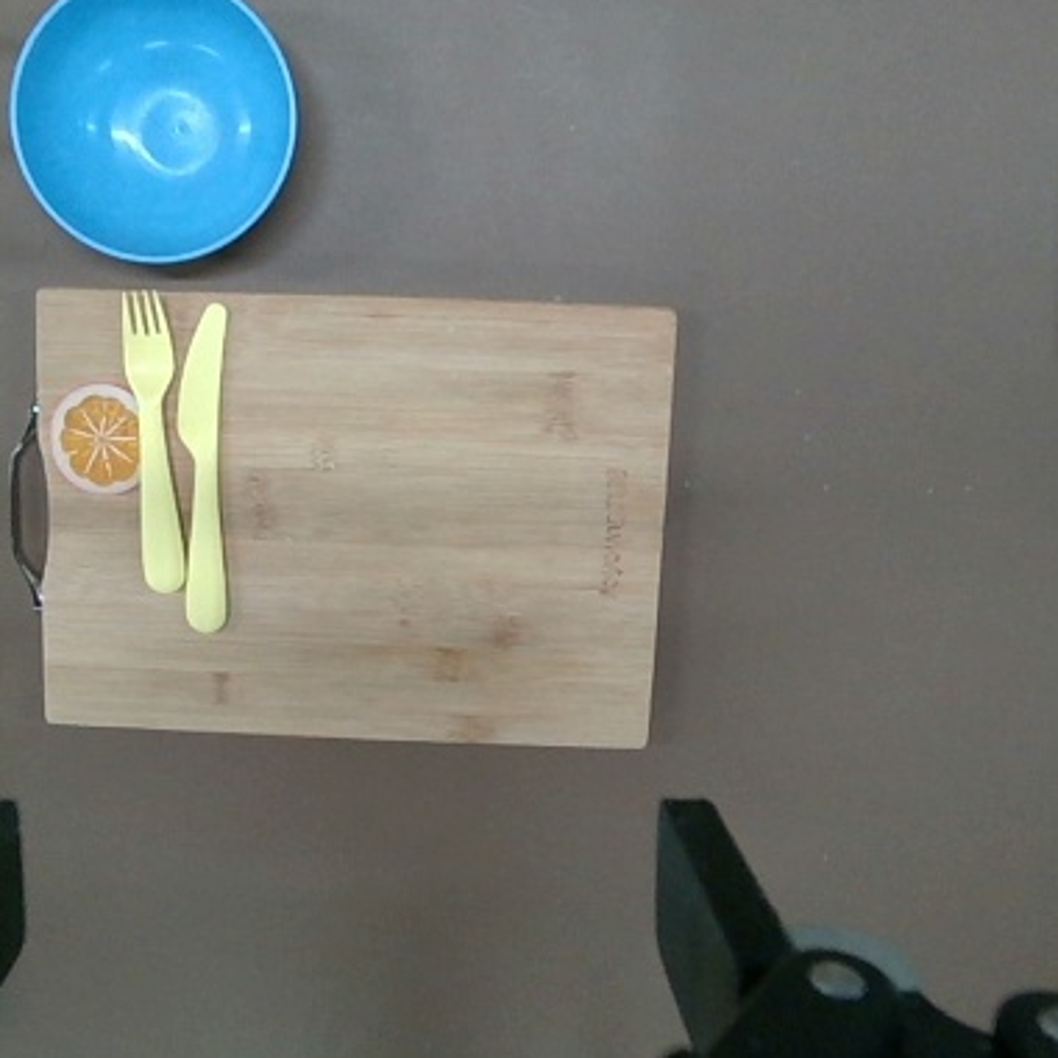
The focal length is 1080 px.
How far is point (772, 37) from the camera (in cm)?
54.1
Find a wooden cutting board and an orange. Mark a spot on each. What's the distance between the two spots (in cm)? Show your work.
Wooden cutting board: pixel (446, 466), depth: about 56.1 cm
Orange: pixel (96, 432), depth: about 56.0 cm
Offset across the image: about 18.3 cm
Depth offset = 56.1 - 56.0 = 0.1 cm
Distance = sqrt(offset across the image^2 + depth offset^2) = sqrt(18.3^2 + 0.1^2) = 18.3 cm
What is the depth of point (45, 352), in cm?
55.8
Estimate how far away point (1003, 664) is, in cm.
58.5
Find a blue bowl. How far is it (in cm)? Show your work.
Location: (151, 90)
Edges: (49, 11), (256, 218)
Size in pixels = sqrt((256 - 49)^2 + (218 - 11)^2) = 293 px
Real size: about 13.4 cm
Distance from the camera = focal length * real size / size in pixels = 1080 * 13.4 / 293 = 49.4 cm
